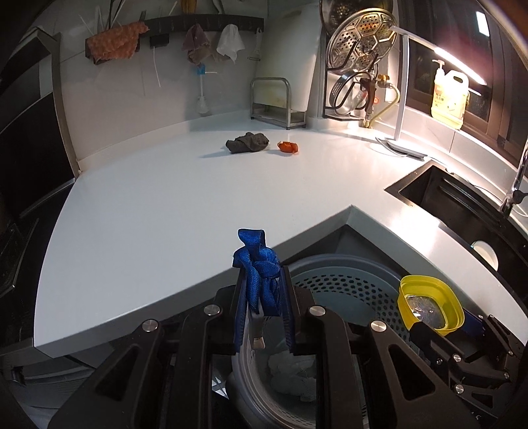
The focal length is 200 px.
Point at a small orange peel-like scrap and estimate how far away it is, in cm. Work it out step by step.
Pixel: (288, 147)
Edges: (277, 146), (298, 148)
Size in pixels = √((298 - 277)² + (148 - 146)²) = 21 px
True size ≈ 4.6 cm
Depth = focal length · true size / size in pixels = 200 · 4.6 / 21 = 43.8 cm
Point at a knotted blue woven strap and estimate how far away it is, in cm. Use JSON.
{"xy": [257, 264], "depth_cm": 11.2}
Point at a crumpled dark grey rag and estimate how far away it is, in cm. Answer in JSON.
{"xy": [247, 143], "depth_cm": 40.6}
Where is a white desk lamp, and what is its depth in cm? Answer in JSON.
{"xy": [402, 102], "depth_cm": 42.5}
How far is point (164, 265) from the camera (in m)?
0.19
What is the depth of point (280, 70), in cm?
50.7
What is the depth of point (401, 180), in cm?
34.6
